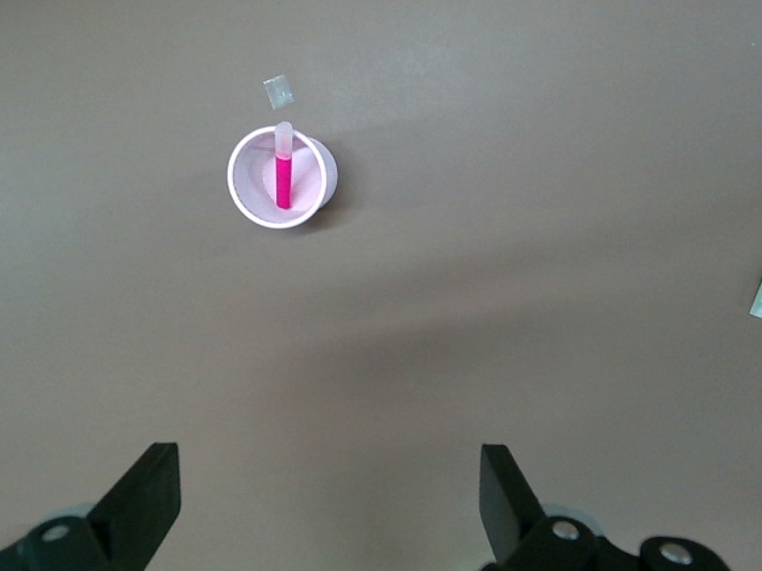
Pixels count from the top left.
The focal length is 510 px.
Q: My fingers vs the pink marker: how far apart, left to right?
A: 6.0 centimeters to the left
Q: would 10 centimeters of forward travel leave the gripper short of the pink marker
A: yes
